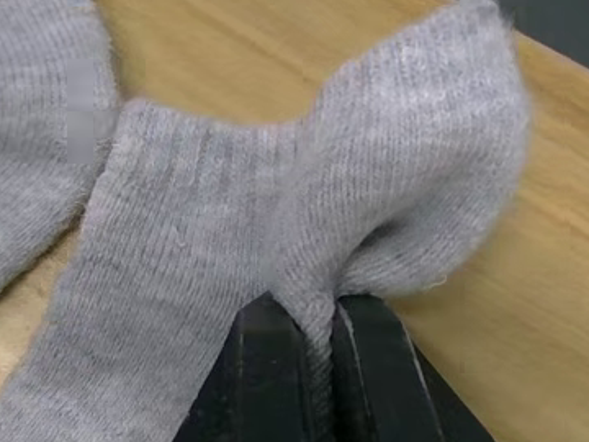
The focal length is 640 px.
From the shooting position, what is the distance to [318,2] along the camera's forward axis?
13.3 centimetres

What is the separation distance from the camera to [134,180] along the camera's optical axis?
0.102 m

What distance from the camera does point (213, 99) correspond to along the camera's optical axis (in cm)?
12.4

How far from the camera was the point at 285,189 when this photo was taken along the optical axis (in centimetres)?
10.0

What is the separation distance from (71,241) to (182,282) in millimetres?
23

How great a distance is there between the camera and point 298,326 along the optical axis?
0.084 metres

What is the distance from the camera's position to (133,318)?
0.097m

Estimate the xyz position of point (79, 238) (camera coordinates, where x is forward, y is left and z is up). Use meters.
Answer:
(0.099, 0.034, -0.003)

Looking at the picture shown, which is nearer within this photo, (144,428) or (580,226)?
(144,428)

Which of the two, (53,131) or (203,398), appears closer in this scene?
(203,398)

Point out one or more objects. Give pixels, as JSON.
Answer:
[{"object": "grey sock", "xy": [215, 341]}]

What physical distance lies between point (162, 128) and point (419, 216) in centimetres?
4.5

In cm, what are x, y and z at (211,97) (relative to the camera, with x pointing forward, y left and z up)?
(12.4, 1.6, 2.4)

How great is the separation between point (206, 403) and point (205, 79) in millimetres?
73

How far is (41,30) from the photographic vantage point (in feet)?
0.374

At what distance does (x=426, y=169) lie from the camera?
8.3 centimetres

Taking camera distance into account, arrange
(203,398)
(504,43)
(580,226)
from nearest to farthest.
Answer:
(203,398)
(504,43)
(580,226)

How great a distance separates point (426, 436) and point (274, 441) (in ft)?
0.051
